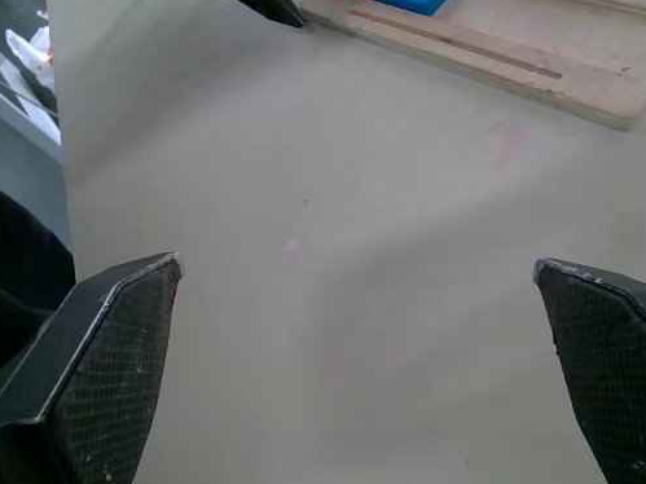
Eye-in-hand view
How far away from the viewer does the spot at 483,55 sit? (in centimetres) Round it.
approximately 21 cm

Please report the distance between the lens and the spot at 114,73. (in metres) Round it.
approximately 0.30 m

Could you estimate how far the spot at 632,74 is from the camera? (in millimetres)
approximately 182 mm

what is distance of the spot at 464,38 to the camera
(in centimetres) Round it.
approximately 22 cm

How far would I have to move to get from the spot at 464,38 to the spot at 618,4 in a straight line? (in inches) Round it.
approximately 2 in

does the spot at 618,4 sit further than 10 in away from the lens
no

